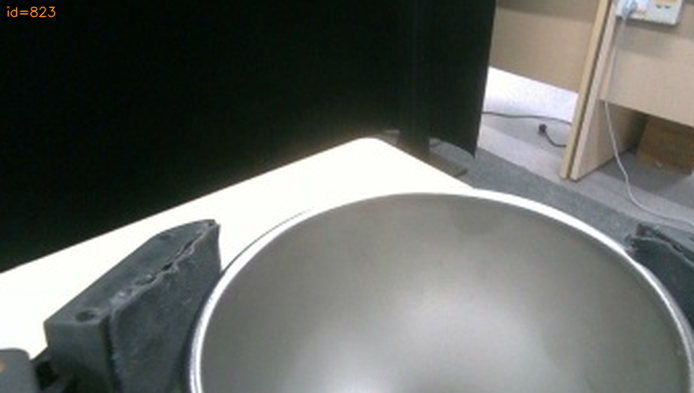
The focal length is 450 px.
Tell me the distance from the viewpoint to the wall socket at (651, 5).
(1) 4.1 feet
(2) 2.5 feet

1

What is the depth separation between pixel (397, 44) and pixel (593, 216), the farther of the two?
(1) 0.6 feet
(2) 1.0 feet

1

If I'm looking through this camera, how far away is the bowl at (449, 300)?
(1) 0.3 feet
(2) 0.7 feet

1

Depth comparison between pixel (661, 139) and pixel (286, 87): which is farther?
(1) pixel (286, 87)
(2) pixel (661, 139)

2

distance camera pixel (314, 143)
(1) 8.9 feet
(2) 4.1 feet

2

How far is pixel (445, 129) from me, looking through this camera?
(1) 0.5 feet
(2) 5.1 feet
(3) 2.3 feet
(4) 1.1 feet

2

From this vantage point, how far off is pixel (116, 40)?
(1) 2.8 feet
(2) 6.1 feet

1

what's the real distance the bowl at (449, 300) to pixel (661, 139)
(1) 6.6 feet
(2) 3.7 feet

1

